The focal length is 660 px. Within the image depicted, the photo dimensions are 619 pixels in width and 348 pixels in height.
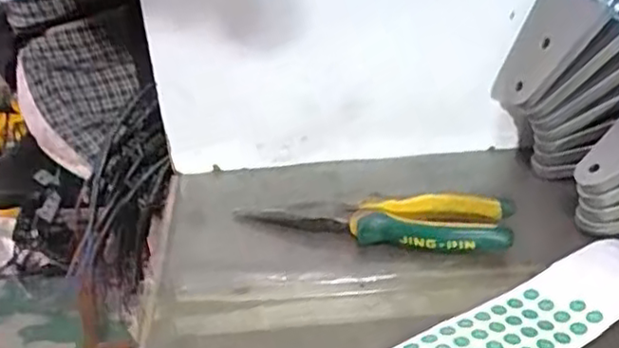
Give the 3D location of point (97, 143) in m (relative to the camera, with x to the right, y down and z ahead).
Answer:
(-0.327, -0.047, 1.050)

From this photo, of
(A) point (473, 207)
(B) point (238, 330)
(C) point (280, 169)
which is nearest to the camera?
(B) point (238, 330)

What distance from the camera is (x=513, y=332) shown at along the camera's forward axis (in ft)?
1.215

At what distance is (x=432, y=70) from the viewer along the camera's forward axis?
625mm

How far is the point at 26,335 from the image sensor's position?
5.263 feet

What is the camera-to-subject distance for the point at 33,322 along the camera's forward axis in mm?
1609

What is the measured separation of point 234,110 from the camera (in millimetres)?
575

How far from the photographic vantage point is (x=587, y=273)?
0.406m

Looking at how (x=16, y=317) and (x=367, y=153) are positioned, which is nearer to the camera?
(x=367, y=153)

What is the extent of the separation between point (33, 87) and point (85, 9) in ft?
0.506

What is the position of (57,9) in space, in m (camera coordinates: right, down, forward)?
(-0.393, -0.259, 1.073)

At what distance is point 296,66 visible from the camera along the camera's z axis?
51.5 cm

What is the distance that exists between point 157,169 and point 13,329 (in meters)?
1.243

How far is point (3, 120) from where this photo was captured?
2.082 metres

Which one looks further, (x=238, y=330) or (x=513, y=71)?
(x=513, y=71)

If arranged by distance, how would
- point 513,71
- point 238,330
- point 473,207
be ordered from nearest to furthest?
1. point 238,330
2. point 473,207
3. point 513,71

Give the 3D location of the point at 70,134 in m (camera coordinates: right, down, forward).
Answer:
(-0.374, -0.062, 1.071)

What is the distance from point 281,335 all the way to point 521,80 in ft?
0.850

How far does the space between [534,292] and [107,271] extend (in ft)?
1.562

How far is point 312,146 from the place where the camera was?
22.05 inches

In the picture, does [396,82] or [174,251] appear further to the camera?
[396,82]

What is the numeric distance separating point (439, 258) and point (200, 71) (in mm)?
226

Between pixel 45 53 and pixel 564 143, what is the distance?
845 mm
